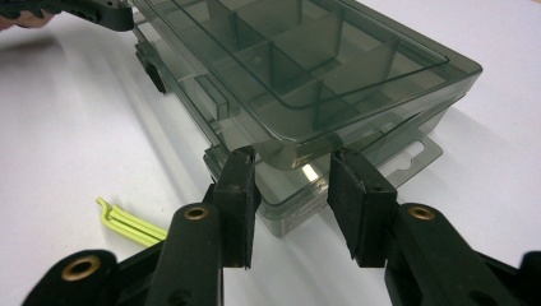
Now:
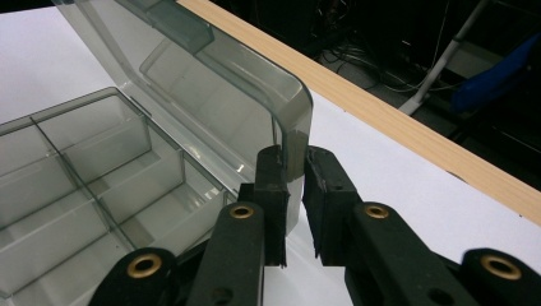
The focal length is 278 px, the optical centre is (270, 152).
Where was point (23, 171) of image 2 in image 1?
[204, 26]
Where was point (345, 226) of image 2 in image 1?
on the gripper
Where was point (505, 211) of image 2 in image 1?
out of view
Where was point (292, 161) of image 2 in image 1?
on the gripper
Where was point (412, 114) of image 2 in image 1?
out of view
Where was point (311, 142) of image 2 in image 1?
[478, 27]
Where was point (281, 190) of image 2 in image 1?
on the gripper
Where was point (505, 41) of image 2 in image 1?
out of view
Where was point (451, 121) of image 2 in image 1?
out of view
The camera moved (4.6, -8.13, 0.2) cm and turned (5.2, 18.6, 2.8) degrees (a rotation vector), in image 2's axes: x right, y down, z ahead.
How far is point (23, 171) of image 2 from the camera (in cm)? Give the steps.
Match in image 1: (204, 26)
Lens distortion: small
Corrected for the turn = (204, 26) rotated by (-5.2, -18.6, -2.8) degrees = (95, 46)
Shift in y = 46 - 171 = -125 px
Pixels from centre = 46 - 152 = -106 px
Depth = (focal length * move down - pixels from centre * move ahead) / shift = (278 * (-8.13) - (-106) * 0.2) / (-125) = (-2260.14 - (-21.2)) / (-125) = -2238.94 / (-125) = 17.9 cm
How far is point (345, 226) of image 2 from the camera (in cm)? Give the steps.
Match in image 1: it moves with the camera, so can't triangulate
Depth by eye: about 7.5 cm
